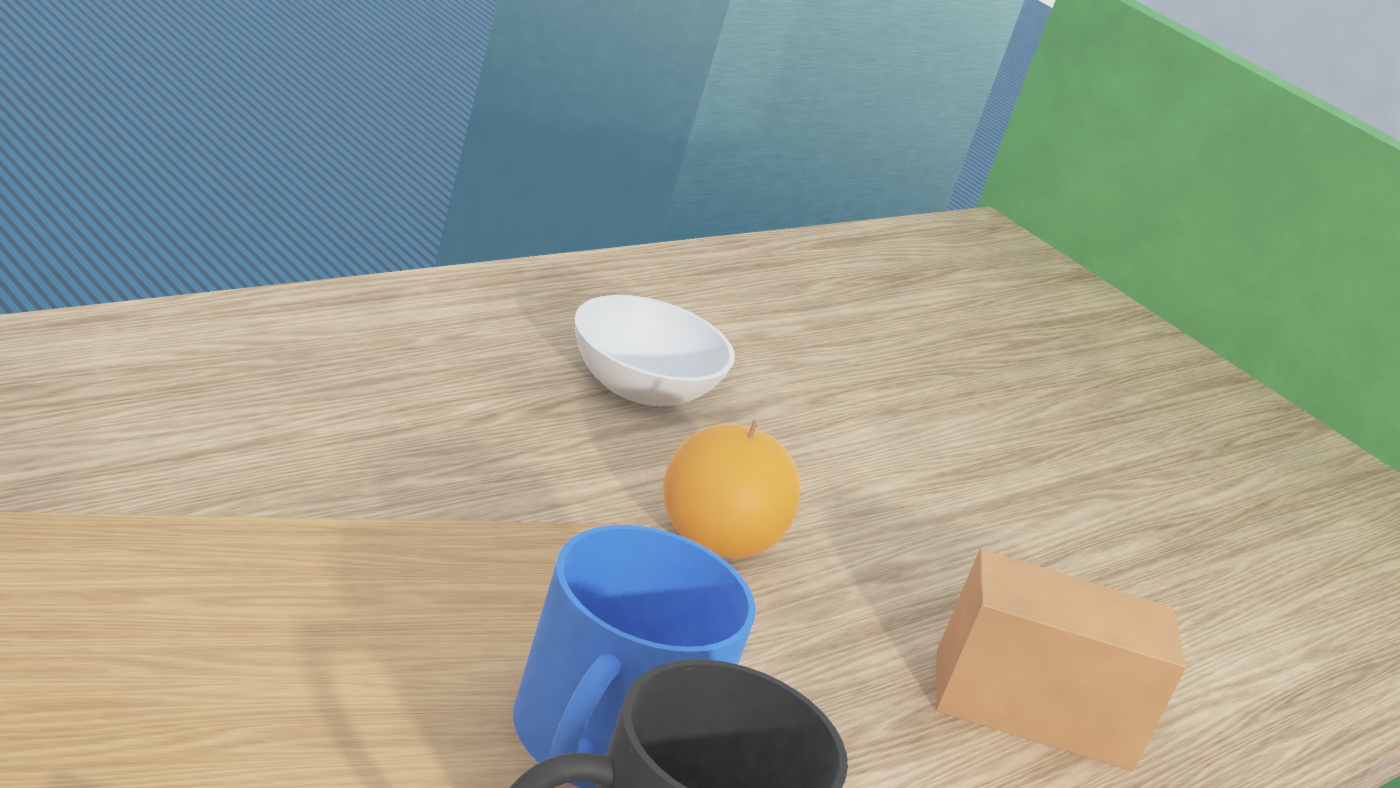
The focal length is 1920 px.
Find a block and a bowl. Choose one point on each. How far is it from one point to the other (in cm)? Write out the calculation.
Block: at (1058, 660), depth ~ 88.0 cm
Bowl: at (651, 349), depth ~ 111.7 cm
Gap across the image ~ 24.3 cm
Depth gap = 111.7 - 88.0 = 23.7 cm
Straight-line distance = sqrt(gap across the image**2 + depth gap**2) = sqrt(24.3**2 + 23.7**2) = 33.9 cm
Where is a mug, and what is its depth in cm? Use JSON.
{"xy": [637, 602], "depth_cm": 83.7}
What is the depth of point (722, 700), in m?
0.708
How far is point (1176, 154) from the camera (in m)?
1.377
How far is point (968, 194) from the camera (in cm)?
428.6
